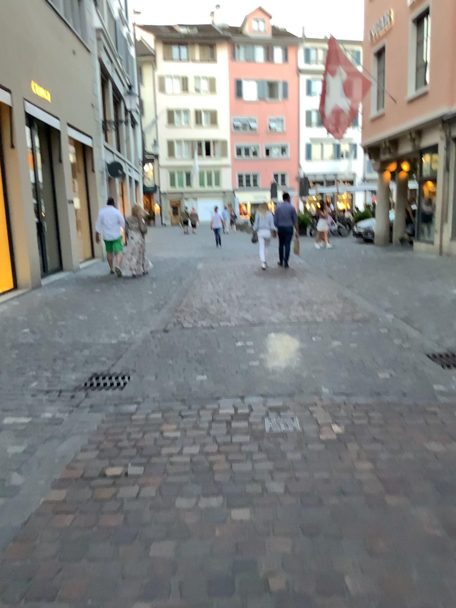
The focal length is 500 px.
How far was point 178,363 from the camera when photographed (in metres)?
4.55

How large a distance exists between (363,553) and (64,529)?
1249 millimetres

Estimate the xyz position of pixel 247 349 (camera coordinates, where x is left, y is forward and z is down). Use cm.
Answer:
(-19, 482, 49)

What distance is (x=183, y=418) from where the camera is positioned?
334cm

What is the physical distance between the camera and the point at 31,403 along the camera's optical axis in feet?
12.3

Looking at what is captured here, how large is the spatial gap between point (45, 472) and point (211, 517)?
41.2 inches

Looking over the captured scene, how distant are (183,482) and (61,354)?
2851mm

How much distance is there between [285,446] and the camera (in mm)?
2850

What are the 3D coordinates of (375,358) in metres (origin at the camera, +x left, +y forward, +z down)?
(-1.30, 4.42, 0.54)

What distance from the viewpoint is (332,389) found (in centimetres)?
376

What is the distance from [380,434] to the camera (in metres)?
2.96

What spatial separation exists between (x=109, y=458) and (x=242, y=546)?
43.0 inches

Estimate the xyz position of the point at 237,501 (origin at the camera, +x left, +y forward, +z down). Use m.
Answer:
(-0.05, 2.31, 0.93)

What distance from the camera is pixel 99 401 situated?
3.75m

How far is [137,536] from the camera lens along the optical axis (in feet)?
6.84

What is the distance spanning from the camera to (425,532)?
205 centimetres

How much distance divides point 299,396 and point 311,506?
1.42 metres
